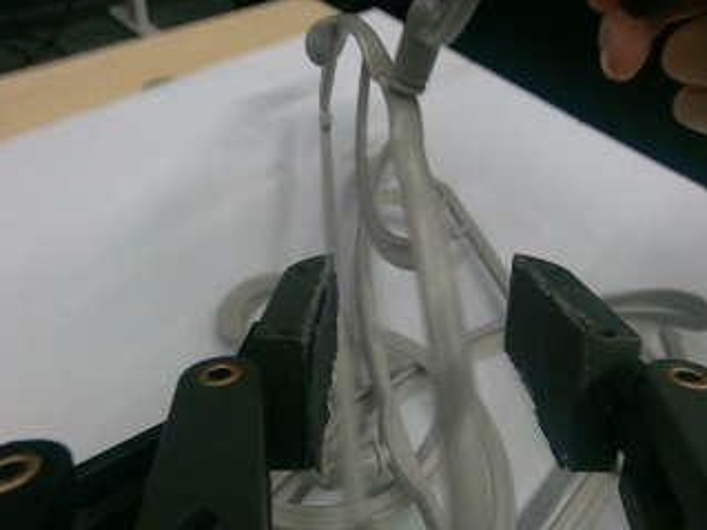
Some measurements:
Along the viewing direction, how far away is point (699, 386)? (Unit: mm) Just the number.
63
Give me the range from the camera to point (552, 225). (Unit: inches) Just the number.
13.4
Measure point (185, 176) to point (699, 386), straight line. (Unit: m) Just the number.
0.302
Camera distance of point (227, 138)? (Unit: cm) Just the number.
34.3
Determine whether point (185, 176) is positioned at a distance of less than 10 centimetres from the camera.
no
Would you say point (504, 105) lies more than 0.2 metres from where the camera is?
yes
